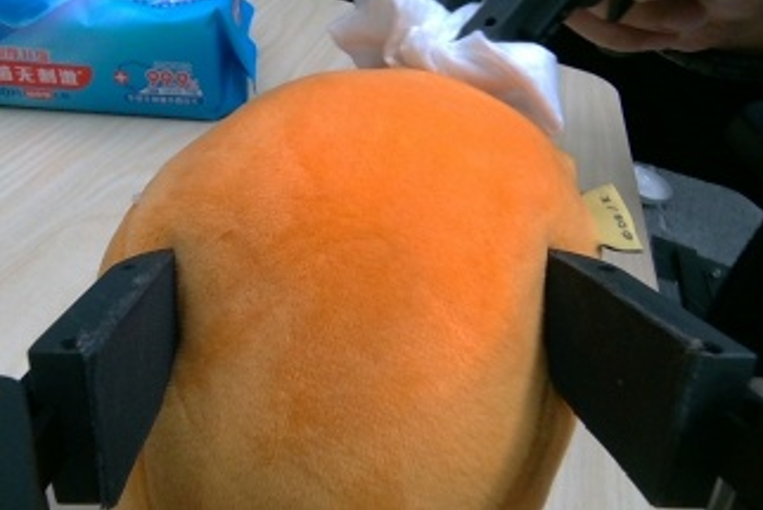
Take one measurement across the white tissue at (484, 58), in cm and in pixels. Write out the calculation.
True span ≈ 5.3 cm
Opposite edges: (354, 12), (557, 84)
Apparent span = √((557 − 354)² + (84 − 12)²) = 215 px
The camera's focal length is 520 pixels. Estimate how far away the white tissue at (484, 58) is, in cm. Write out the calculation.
Depth = focal length × true span / apparent span = 520 × 5.3 / 215 = 12.8 cm
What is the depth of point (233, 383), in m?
0.083
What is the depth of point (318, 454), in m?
0.076
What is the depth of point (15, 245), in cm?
20.4
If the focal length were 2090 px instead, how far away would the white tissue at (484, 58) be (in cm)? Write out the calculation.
Depth = focal length × true span / apparent span = 2090 × 5.3 / 215 = 51.5 cm
